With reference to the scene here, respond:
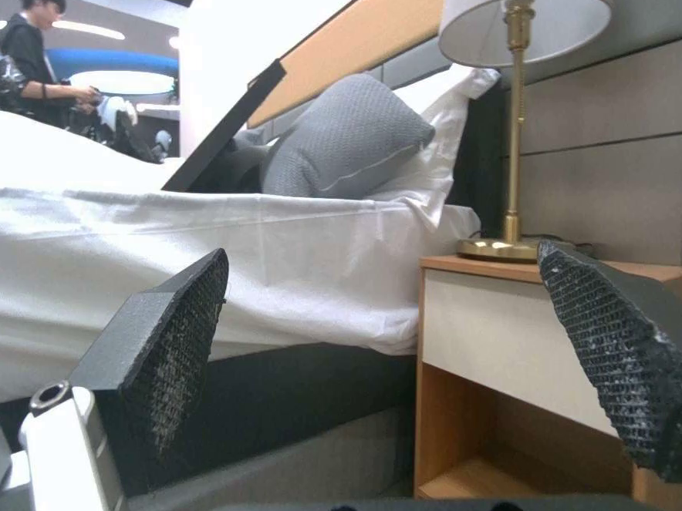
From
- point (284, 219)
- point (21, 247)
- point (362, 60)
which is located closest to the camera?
point (21, 247)

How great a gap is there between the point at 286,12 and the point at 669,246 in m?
1.694

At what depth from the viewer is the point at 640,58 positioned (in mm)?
639

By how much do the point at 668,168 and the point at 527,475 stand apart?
52.8cm

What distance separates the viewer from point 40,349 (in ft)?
1.361

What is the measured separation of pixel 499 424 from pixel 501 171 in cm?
45.6

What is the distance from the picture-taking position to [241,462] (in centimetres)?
57.1

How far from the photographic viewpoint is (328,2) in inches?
60.34

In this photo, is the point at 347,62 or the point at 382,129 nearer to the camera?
the point at 382,129

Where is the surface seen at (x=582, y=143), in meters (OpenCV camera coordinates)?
(0.483, -0.168, 0.730)

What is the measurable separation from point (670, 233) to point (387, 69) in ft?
2.927

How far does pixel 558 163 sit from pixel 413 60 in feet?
1.862

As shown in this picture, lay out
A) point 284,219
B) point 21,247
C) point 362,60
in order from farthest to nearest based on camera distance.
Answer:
point 362,60
point 284,219
point 21,247

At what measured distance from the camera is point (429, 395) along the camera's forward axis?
73.5 cm

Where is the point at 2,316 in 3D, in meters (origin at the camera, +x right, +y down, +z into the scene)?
(-0.348, 0.047, 0.393)

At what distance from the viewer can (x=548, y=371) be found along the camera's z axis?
520 millimetres

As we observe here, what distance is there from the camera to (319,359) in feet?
2.160

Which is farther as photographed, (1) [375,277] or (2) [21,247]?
(1) [375,277]

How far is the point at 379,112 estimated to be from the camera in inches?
28.70

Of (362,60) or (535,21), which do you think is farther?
(362,60)

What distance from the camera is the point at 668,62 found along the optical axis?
60.8cm

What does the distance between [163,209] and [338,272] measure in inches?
10.68

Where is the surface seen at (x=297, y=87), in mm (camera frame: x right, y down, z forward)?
(-204, -594, 1763)
